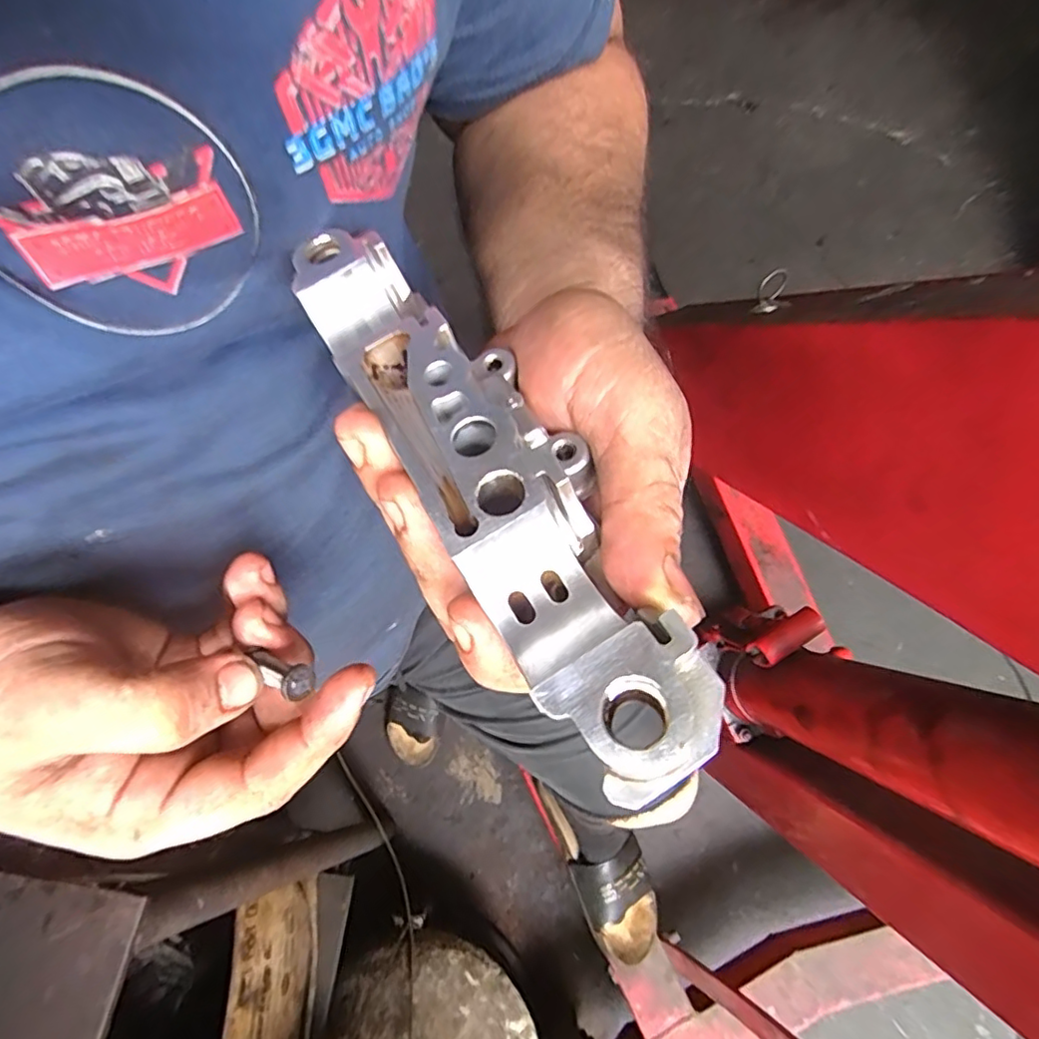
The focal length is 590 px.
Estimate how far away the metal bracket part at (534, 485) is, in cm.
15.9
